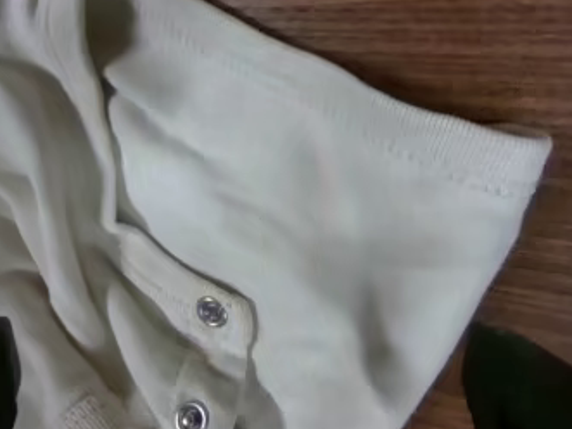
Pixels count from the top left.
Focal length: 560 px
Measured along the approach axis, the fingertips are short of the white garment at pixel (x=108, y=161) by 76mm.
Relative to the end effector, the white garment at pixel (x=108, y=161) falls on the left.
